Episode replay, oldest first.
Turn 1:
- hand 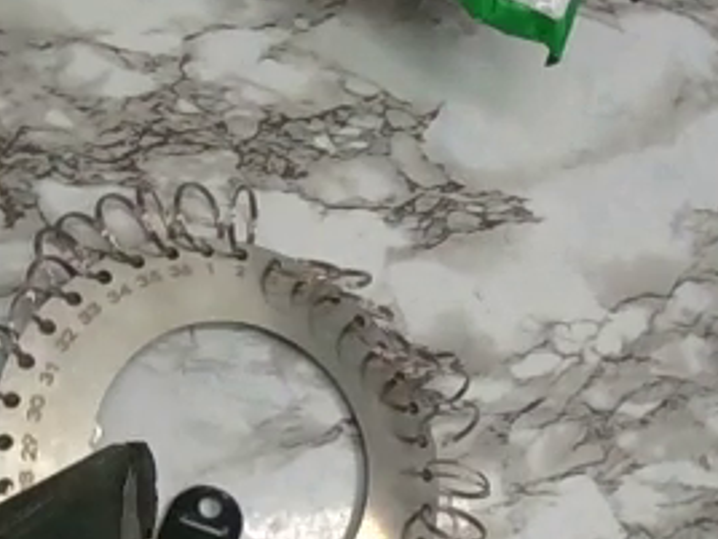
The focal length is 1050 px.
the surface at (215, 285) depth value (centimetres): 33.3
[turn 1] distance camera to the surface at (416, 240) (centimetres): 37.8
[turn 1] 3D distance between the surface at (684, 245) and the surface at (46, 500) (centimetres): 36.8
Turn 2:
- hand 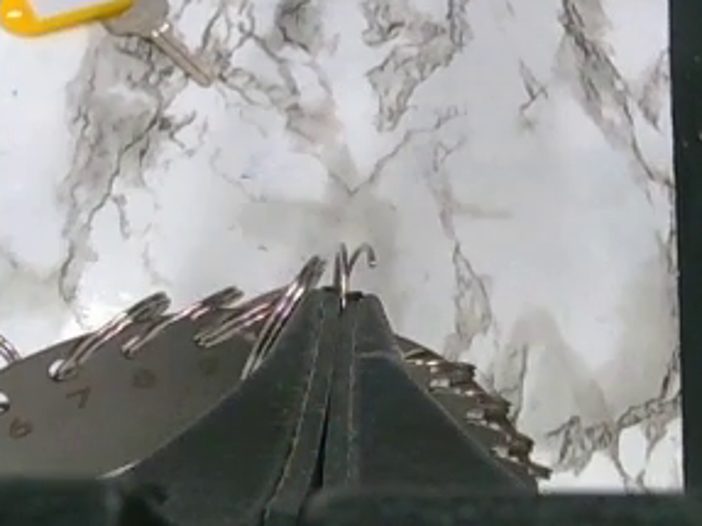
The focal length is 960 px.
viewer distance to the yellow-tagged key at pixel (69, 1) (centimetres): 33.5
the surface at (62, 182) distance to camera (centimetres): 30.1
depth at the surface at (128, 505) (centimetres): 4.0
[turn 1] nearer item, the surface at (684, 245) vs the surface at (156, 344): surface at (156, 344)
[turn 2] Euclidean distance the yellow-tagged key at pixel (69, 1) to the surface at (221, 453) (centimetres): 28.4
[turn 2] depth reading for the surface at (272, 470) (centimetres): 8.3
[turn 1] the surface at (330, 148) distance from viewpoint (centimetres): 37.5
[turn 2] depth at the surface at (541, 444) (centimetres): 29.3
